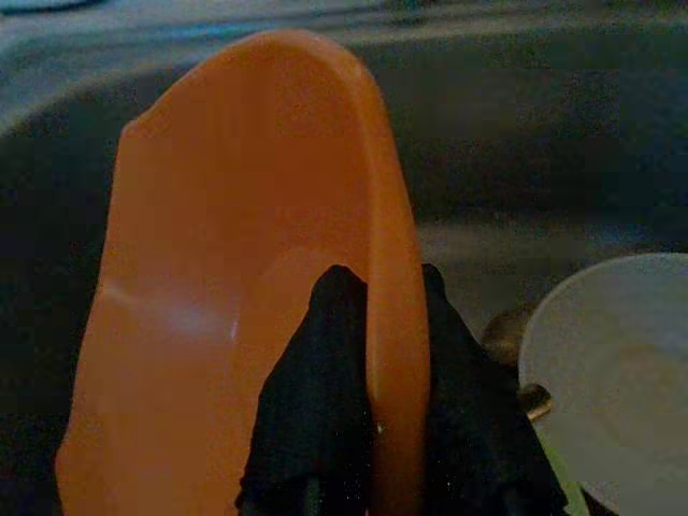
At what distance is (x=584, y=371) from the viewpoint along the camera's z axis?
0.285 metres

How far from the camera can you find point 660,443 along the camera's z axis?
0.257 metres

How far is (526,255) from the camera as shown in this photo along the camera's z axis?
1.150 feet

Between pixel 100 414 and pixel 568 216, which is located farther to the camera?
pixel 568 216

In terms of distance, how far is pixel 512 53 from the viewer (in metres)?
0.276

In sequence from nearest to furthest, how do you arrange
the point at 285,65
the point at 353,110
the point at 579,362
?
the point at 353,110
the point at 285,65
the point at 579,362

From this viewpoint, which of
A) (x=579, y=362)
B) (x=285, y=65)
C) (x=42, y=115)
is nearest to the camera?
(x=285, y=65)

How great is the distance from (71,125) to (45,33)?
0.109 metres

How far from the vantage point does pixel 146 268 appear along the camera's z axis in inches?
8.15

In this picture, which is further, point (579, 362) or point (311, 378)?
point (579, 362)

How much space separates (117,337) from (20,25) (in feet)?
0.888

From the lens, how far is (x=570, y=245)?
346 mm

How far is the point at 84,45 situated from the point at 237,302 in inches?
8.98

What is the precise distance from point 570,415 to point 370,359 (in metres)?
0.276

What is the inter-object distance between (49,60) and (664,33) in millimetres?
389

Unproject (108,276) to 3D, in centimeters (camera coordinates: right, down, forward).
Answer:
(-11.7, 1.2, 21.1)

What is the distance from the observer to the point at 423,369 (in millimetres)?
61

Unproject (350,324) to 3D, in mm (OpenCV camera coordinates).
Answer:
(1, 11, 69)

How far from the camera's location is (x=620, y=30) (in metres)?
0.268

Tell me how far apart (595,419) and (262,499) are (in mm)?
289

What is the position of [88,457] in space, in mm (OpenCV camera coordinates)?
(-116, 92, 193)

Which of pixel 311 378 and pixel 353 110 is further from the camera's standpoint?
pixel 353 110

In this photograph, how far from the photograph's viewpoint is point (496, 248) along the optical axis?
35.6 cm
